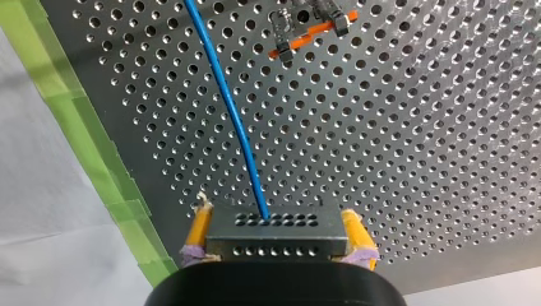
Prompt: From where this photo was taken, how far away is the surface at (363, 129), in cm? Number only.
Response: 37

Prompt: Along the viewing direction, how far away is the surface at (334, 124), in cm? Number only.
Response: 37

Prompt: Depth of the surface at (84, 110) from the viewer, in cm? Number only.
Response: 36

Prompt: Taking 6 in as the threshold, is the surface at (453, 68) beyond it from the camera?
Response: yep

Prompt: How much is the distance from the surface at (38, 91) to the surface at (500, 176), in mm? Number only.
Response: 458

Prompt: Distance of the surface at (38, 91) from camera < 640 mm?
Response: yep

